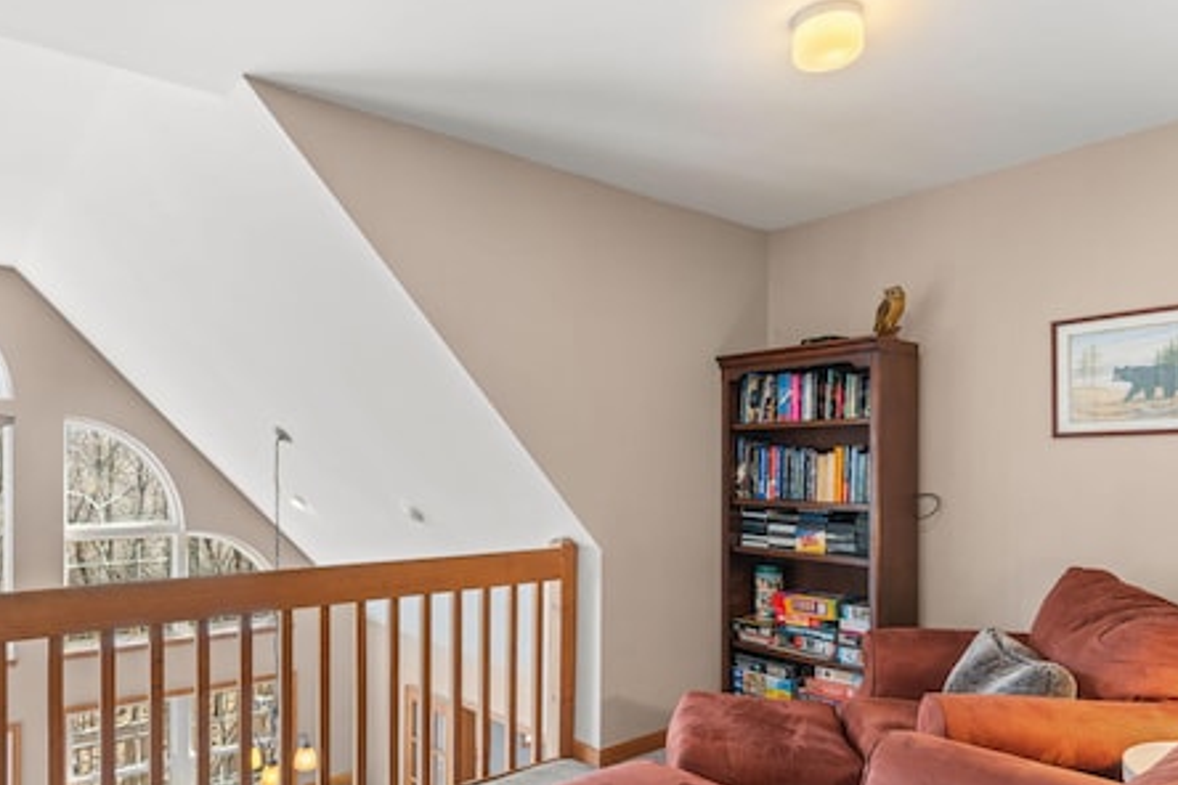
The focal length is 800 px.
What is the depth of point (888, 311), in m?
3.143
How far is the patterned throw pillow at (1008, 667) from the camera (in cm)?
231.9
